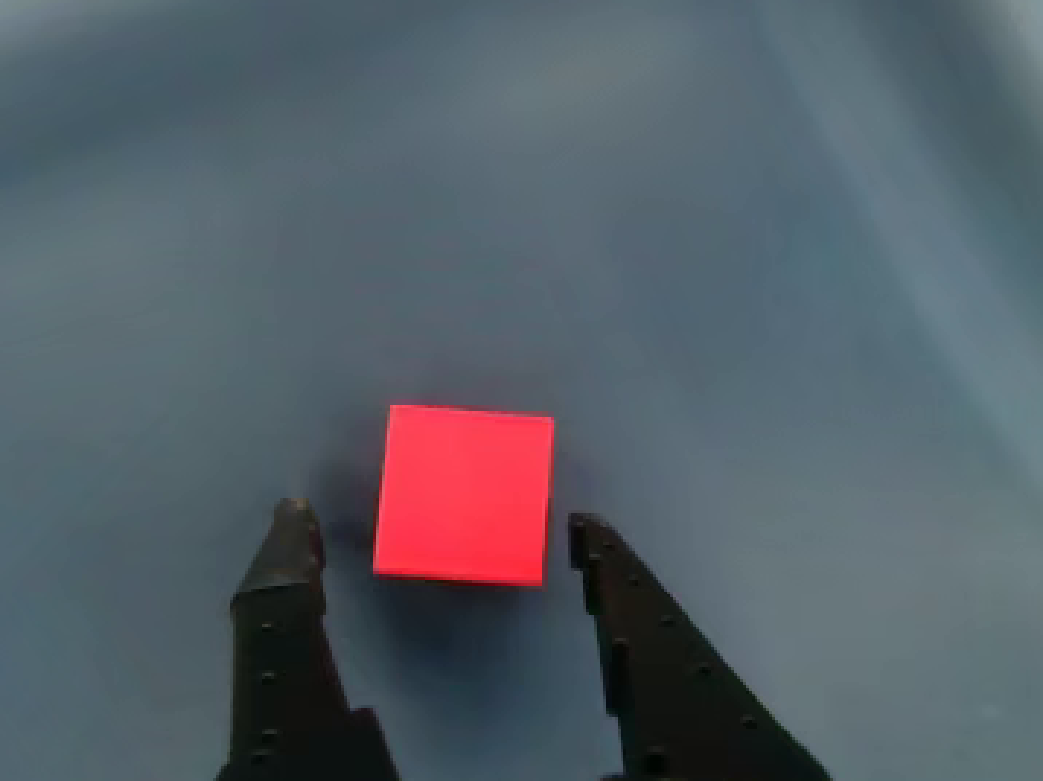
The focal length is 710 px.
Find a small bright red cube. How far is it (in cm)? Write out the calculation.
Pixel: (499, 526)
Endpoints: (457, 581), (470, 412)
Size in the image = sqrt((470 - 457)^2 + (581 - 412)^2) = 169 px
Actual size: about 3.0 cm
Depth = focal length * actual size / size in the image = 710 * 3.0 / 169 = 12.6 cm
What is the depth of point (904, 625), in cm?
14.9
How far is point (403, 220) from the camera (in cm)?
15.4
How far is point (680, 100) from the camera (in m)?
0.162
